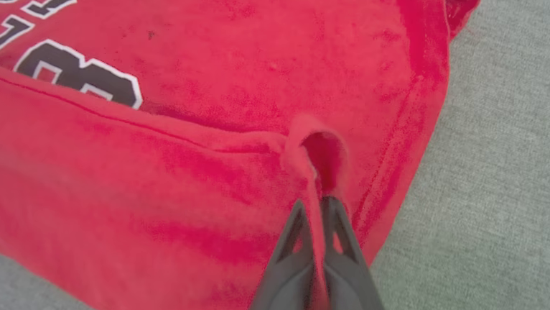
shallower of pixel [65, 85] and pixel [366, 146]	pixel [366, 146]
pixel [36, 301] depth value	18 centimetres
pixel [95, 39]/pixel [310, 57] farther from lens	pixel [95, 39]
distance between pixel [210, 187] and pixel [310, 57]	8 centimetres
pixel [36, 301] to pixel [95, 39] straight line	13 centimetres
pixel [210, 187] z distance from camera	15 centimetres
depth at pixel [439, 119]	17 centimetres
